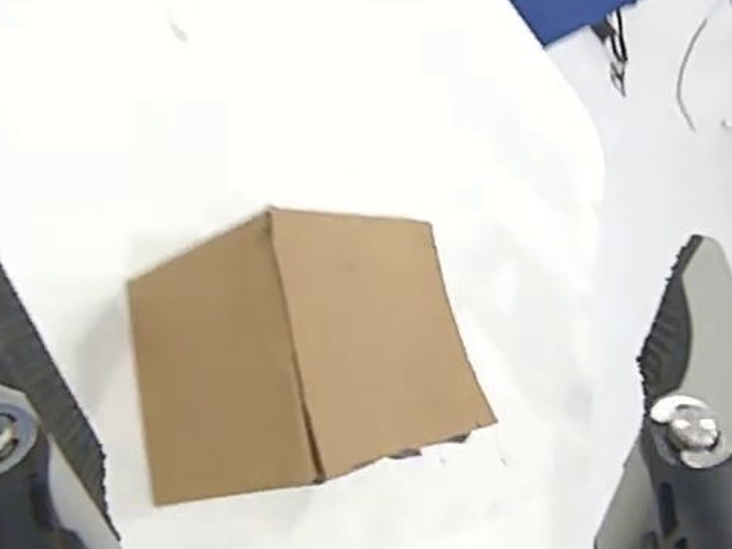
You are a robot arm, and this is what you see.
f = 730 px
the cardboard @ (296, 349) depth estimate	20.3 cm.
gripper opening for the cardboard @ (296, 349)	7.7 cm.
